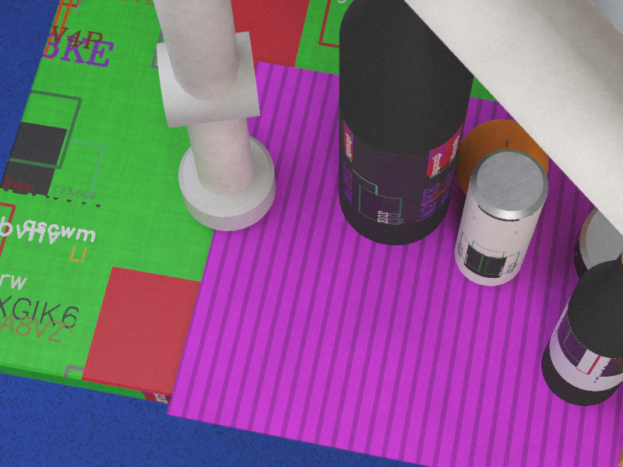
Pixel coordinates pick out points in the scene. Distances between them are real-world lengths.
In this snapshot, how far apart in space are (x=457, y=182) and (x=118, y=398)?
984 mm

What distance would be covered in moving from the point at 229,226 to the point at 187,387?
0.13 meters

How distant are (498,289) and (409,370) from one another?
0.10 m

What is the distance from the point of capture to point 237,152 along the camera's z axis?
0.90 meters

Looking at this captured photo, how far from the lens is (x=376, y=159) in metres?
0.84

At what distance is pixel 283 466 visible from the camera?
5.899ft

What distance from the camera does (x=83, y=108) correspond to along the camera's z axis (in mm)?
1029

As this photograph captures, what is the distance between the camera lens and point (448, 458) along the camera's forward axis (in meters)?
0.90

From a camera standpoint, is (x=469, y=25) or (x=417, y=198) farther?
(x=417, y=198)

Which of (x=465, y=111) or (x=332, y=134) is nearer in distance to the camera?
(x=465, y=111)

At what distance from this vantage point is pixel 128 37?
1056 millimetres

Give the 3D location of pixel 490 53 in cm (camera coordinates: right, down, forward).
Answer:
(5.7, -5.7, 39.6)

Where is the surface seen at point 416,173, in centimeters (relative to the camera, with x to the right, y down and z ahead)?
(7.2, -4.2, 85.6)

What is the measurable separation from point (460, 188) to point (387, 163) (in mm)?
162

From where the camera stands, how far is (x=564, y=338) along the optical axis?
2.764 ft

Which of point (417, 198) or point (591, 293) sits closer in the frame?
point (591, 293)

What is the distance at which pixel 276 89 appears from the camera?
1.03 meters
